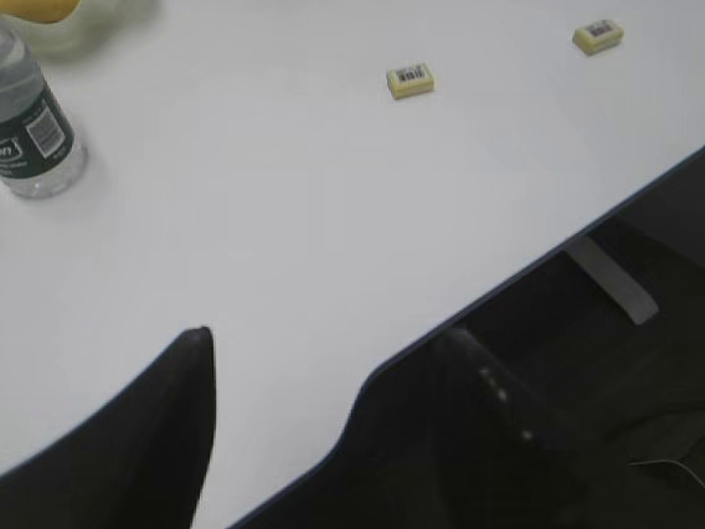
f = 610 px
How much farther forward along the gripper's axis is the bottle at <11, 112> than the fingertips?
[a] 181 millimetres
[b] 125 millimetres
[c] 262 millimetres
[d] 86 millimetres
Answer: [c] 262 millimetres
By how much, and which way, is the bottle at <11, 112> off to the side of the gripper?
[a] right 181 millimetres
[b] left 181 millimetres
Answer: [b] left 181 millimetres
